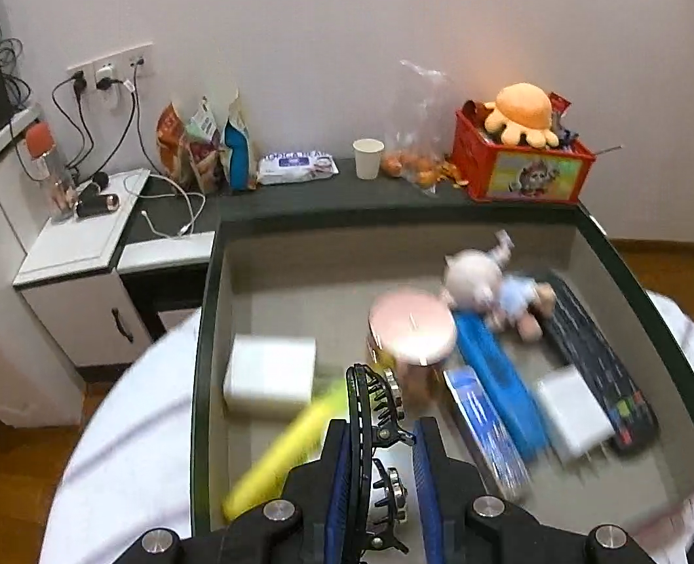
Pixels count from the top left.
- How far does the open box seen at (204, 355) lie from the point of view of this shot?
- about 195 millimetres
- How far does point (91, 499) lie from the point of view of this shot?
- about 178 millimetres
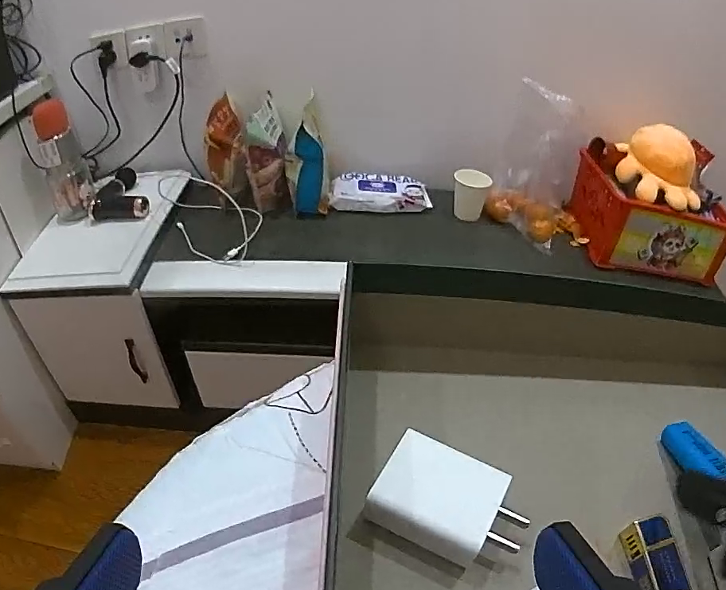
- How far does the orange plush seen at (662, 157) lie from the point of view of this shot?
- about 783 millimetres
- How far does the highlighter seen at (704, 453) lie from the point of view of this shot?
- about 195 millimetres
